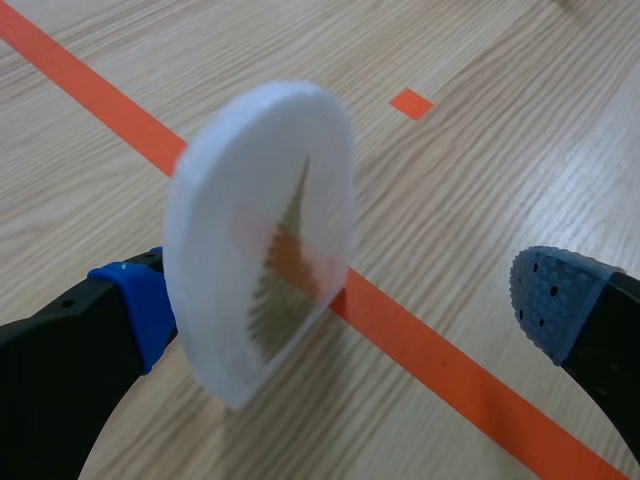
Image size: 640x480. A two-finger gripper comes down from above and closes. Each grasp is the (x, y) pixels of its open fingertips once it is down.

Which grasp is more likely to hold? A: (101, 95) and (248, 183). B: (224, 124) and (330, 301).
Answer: B

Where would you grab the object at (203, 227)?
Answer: [[152, 328], [339, 131]]

